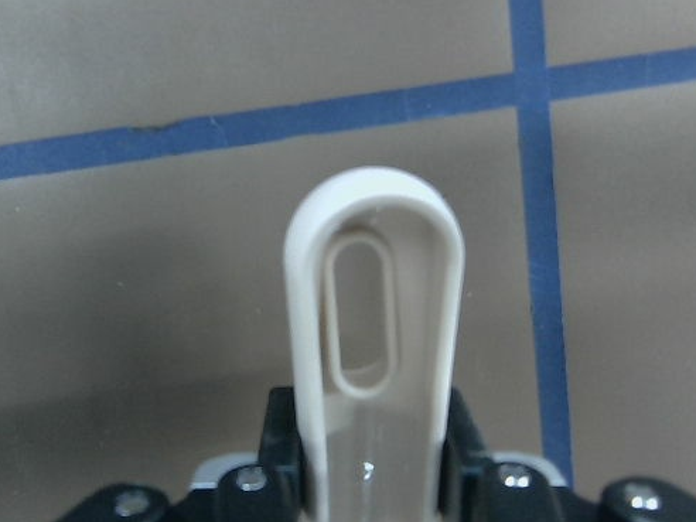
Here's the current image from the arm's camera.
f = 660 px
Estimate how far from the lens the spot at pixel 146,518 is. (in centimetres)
9.9 cm.
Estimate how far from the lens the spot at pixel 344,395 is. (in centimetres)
15.2 cm.
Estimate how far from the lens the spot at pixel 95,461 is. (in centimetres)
21.3 cm.
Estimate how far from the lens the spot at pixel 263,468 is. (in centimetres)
11.3 cm.
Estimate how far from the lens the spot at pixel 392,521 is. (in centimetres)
16.0 cm.
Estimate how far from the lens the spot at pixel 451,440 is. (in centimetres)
13.1 cm.
